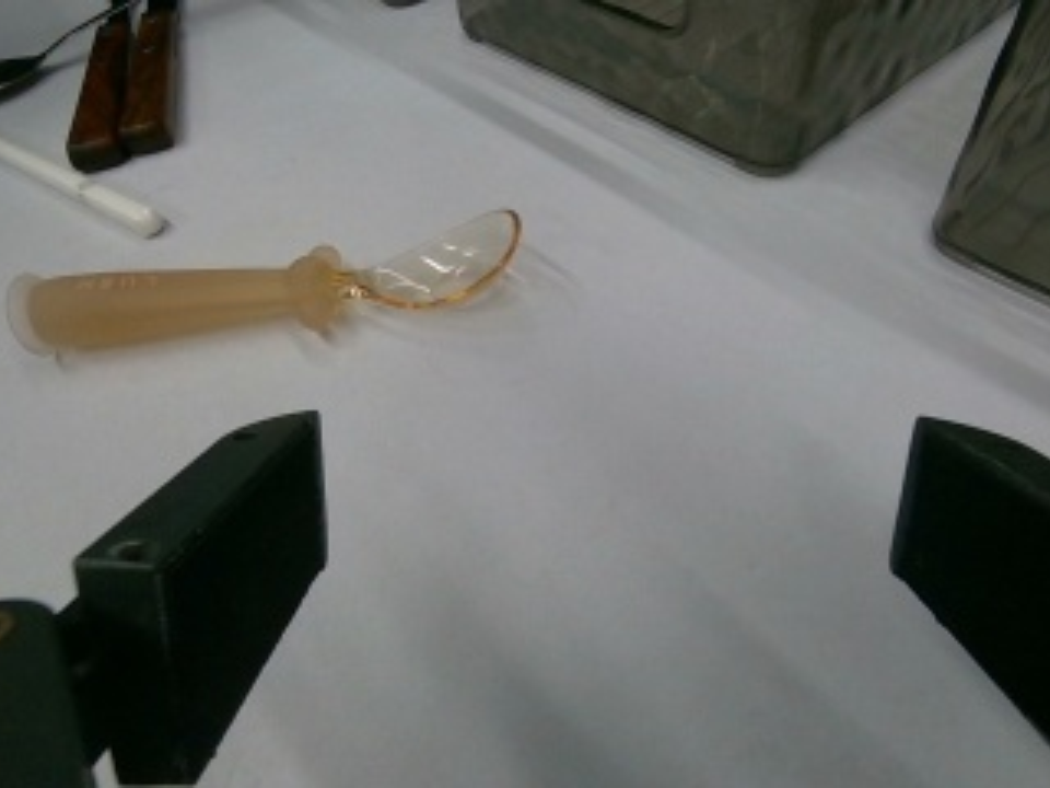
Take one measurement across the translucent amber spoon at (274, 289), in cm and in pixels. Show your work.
True size ≈ 12.9 cm
Edge pixels: (10, 326), (510, 256)
Apparent size = sqrt((510 - 10)^2 + (326 - 256)^2) = 505 px
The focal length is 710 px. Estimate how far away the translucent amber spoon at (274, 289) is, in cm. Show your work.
Distance = focal length * true size / apparent size = 710 * 12.9 / 505 = 18.1 cm
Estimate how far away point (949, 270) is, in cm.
17.4
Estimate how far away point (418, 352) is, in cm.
17.6
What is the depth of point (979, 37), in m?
0.237
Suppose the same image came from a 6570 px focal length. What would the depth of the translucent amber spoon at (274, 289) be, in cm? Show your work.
Distance = focal length * true size / apparent size = 6570 * 12.9 / 505 = 167.8 cm
